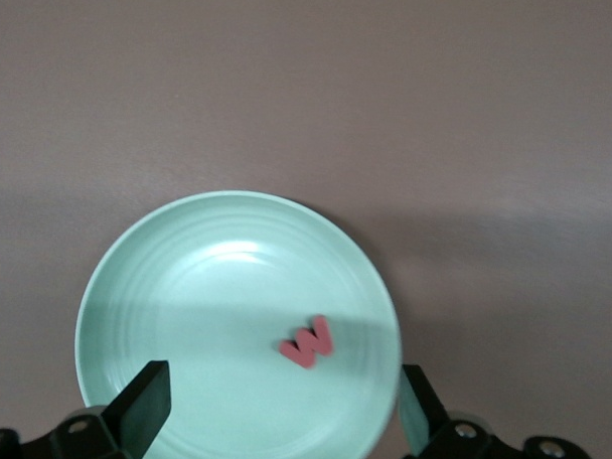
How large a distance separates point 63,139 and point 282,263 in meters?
0.171

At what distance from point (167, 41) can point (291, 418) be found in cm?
26.3

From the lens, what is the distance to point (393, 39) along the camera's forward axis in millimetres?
255

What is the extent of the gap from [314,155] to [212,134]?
69mm

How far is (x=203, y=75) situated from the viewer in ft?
0.853

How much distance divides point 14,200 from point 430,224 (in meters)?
0.282

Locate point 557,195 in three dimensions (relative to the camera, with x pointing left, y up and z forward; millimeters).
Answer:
(-164, 22, 252)

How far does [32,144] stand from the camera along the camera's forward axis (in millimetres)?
266

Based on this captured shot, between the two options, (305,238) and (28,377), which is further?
(28,377)

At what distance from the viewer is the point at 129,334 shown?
0.255 metres

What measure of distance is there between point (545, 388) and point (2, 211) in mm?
386

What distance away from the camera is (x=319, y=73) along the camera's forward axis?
0.257m

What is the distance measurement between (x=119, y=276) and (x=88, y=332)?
0.130 ft

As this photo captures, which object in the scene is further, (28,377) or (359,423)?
(28,377)

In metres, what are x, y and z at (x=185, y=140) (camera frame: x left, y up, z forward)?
(0.080, 0.059, 0.261)

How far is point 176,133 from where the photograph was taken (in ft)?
0.858

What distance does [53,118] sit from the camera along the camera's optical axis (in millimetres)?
265

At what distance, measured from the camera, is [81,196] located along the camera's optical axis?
26.5cm

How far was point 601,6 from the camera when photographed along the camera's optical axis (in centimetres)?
24.9

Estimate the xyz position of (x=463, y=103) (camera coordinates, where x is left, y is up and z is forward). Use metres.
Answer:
(-0.103, 0.082, 0.253)
